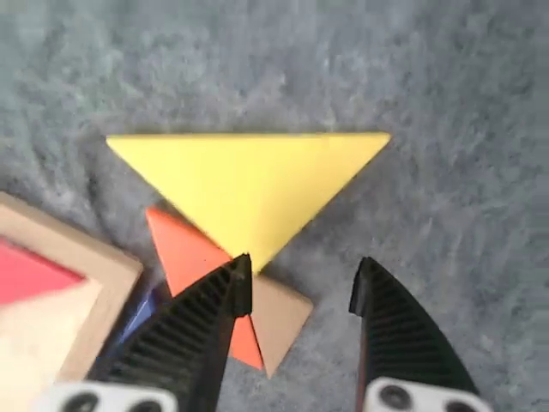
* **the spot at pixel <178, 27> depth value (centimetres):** 13.5
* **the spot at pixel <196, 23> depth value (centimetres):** 13.6
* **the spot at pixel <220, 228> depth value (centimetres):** 14.3
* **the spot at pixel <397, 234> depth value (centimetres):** 15.7
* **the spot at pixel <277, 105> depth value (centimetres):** 14.3
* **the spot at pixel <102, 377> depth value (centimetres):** 7.9
